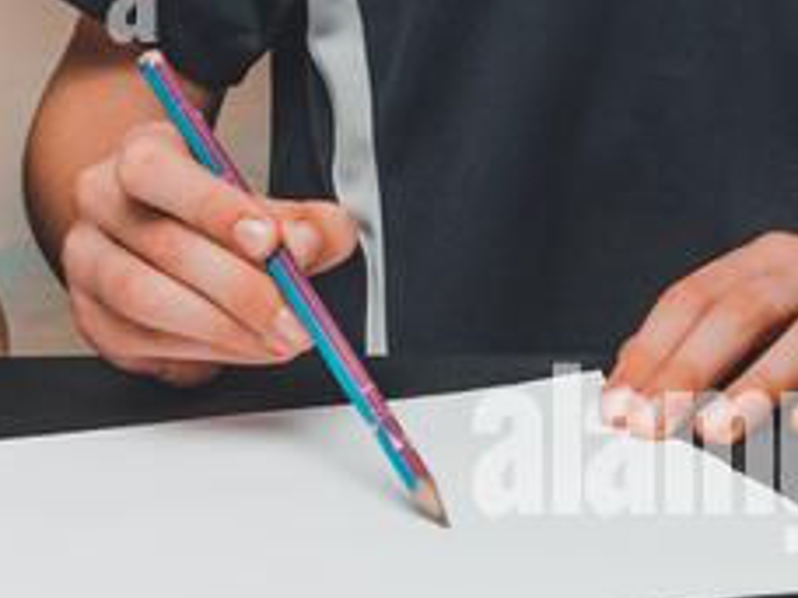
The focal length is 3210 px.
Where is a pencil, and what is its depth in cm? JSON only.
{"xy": [306, 302], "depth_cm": 95.5}
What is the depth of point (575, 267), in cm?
135.0
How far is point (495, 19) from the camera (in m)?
1.32
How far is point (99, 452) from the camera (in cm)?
96.9
